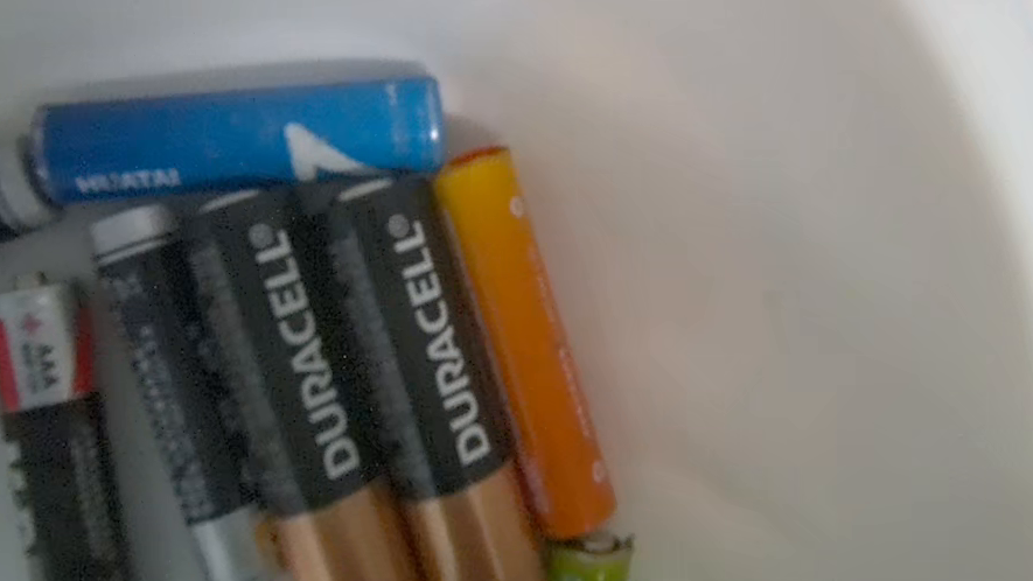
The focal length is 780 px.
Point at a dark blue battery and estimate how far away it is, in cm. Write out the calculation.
Location: (113, 149)
Edge pixels: (31, 156), (442, 122)
Apparent size = √((442 - 31)² + (156 - 122)²) = 412 px
Actual size ≈ 4.4 cm
Distance = focal length × actual size / apparent size = 780 × 4.4 / 412 = 8.3 cm
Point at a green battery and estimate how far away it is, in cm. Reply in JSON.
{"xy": [588, 567], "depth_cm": 9.0}
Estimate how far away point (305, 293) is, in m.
0.08
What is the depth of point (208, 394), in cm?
8.3
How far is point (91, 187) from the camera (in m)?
0.08
